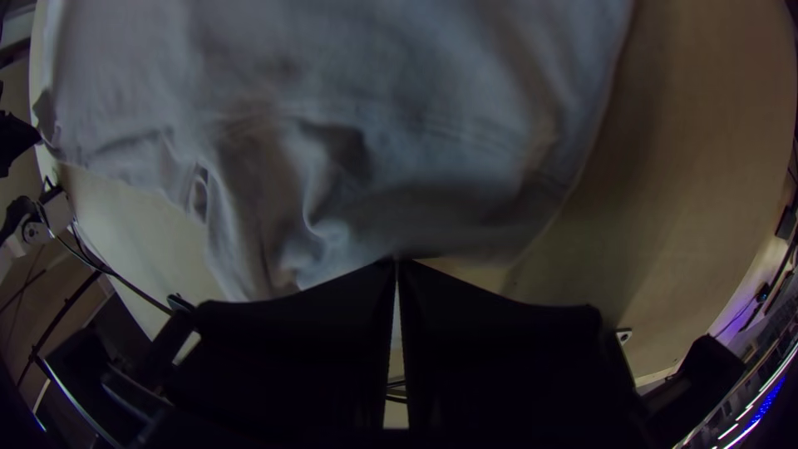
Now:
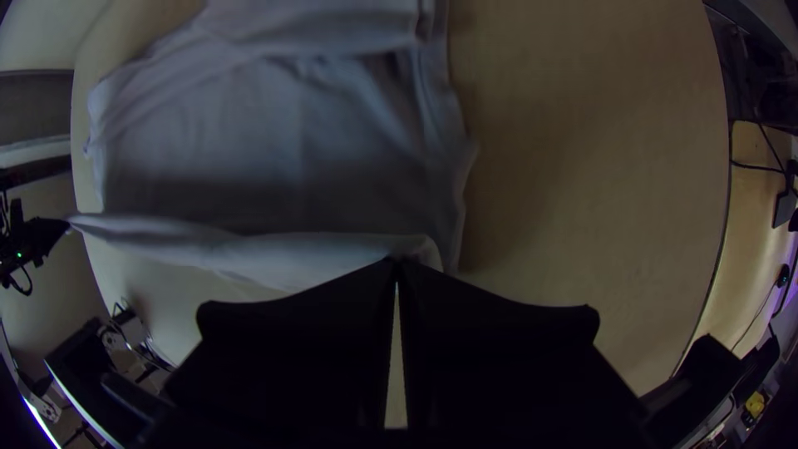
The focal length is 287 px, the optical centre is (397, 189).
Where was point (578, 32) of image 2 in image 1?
out of view
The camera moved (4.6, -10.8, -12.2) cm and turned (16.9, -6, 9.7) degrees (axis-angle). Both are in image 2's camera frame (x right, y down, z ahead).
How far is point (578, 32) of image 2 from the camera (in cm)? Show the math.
Match in image 1: out of view, so can't triangulate
Depth ≈ 15.9 cm
